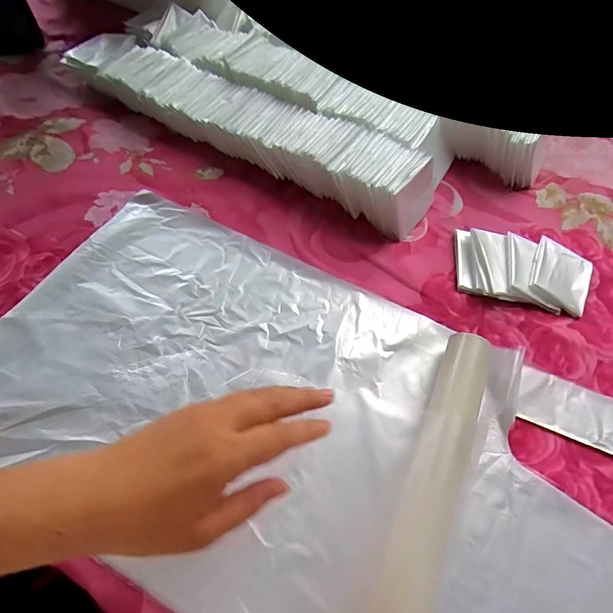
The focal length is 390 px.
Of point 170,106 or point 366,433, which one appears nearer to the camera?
point 366,433

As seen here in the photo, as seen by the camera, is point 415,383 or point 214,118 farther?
point 214,118

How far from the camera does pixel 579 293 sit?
1.352 ft

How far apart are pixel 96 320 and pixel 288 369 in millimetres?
193

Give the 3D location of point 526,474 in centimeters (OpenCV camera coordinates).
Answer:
(18.5, 14.1, 32.6)

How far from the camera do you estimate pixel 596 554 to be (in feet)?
0.97

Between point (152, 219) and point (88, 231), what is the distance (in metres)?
0.07

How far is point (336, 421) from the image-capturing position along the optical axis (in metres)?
0.34

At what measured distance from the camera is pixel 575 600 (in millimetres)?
285

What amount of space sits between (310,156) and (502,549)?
0.41 metres

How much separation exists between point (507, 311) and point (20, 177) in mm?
568

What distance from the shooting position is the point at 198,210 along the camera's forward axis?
45.3 cm

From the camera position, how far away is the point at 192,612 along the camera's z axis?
268 millimetres

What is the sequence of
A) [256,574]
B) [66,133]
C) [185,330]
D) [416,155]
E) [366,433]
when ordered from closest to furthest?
[256,574], [366,433], [185,330], [416,155], [66,133]

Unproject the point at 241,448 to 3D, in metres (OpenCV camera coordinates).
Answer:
(-0.035, 0.075, 0.206)

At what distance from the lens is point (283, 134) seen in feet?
1.52

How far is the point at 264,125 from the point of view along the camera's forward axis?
0.47 m

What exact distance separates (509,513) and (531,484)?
3.2 centimetres

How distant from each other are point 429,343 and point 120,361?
0.959 ft

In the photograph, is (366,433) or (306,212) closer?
(366,433)

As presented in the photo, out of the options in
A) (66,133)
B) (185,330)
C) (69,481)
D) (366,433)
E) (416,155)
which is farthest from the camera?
(66,133)

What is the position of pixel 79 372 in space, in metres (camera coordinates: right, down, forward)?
(-0.202, 0.059, 0.345)

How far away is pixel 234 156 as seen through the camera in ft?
1.64
